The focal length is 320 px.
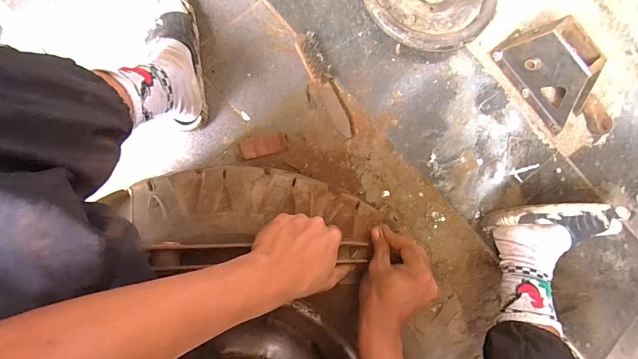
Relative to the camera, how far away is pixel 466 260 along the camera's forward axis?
26.66 inches

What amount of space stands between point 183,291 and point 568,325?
79.9 centimetres

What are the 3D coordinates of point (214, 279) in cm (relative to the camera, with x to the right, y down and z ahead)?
(-9.2, 8.9, 28.0)

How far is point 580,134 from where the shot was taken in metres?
0.73

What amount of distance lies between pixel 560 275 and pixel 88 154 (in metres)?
0.88

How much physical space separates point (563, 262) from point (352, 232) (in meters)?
0.55

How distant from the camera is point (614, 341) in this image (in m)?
0.69

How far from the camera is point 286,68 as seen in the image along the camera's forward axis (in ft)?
2.15

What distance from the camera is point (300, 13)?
25.99 inches

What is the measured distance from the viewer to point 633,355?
699 millimetres

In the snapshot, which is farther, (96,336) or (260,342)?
(260,342)

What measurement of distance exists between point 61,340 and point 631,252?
3.275 feet

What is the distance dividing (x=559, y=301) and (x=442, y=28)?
2.056 feet

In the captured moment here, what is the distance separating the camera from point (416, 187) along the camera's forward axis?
26.65 inches

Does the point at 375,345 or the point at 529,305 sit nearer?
the point at 375,345

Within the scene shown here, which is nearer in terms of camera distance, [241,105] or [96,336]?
[96,336]

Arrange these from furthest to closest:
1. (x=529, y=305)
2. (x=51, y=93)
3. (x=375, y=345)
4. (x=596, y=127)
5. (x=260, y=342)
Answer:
(x=596, y=127), (x=529, y=305), (x=260, y=342), (x=375, y=345), (x=51, y=93)

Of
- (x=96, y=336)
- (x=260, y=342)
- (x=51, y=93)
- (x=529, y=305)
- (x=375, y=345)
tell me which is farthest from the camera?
(x=529, y=305)

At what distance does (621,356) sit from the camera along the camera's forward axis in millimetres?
689

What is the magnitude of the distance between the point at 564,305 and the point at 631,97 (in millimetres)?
508

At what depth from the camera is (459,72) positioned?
0.70m

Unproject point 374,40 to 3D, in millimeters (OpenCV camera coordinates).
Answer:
(119, -297, 684)

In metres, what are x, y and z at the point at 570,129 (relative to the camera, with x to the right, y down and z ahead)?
(0.572, -0.115, 0.737)
